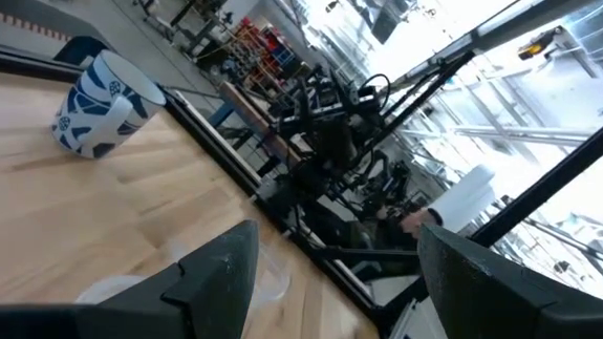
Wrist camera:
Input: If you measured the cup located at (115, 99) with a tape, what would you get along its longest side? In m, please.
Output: 0.127 metres
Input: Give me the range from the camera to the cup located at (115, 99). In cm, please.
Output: 37.2 centimetres
